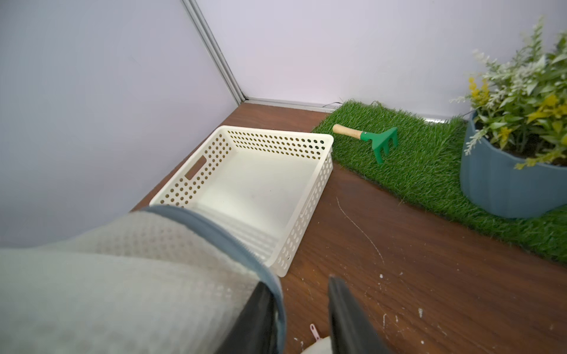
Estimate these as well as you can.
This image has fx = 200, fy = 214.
how far till the fingertips are even with the white perforated plastic basket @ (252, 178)
(in cm) Leave out the unit. 39.6
the pot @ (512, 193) less than 19 cm from the end effector fingertips
Return a boolean. False
Am I to the right of the white perforated plastic basket, meaning I should slide left? Return a boolean. True
